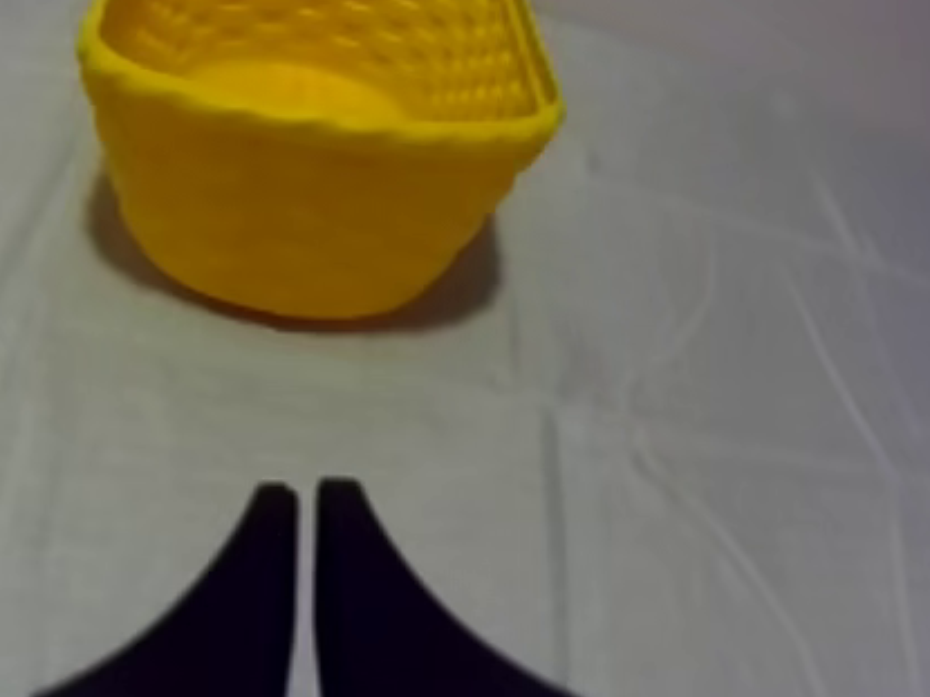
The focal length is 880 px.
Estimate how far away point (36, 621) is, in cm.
24.1
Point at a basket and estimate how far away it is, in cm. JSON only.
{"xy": [319, 70], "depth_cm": 44.4}
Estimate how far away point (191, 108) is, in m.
0.259
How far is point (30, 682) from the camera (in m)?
0.228
